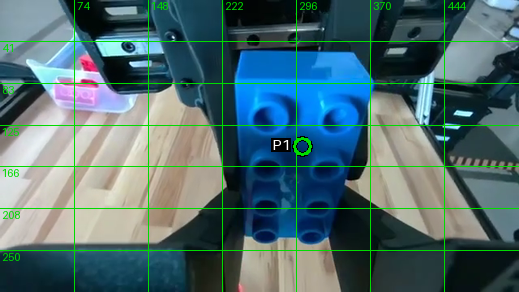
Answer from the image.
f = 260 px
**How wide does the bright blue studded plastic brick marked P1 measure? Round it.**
3 cm

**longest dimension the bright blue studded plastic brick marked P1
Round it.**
6 cm

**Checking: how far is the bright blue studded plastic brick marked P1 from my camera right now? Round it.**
7 cm

